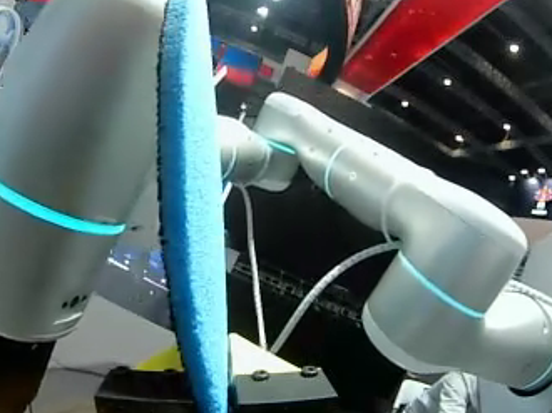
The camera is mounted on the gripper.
Which is farther from the spot the photo was taken from, the surface at [315, 39] or the surface at [467, 69]? Answer in JSON. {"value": "surface at [315, 39]"}
Is the surface at [355, 306] nearer the camera than the surface at [480, 30] is? Answer in JSON. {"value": true}
Depth to the surface at [330, 310], please. Use meters. Answer in JSON. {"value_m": 2.47}
Is the surface at [353, 303] more distant from the camera than 1 metre? Answer in JSON. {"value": true}
Tell me the distance from the viewpoint to the surface at [268, 278]. Use meters. Answer in JSON. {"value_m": 2.40}
Judging from the image, how far is the surface at [268, 278] from the surface at [467, 69] (meters)? Answer in JSON. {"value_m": 5.16}
I need the actual distance from the surface at [353, 303] to the surface at [315, 39], not the on-screen one. Use meters. Answer in JSON. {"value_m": 5.31}
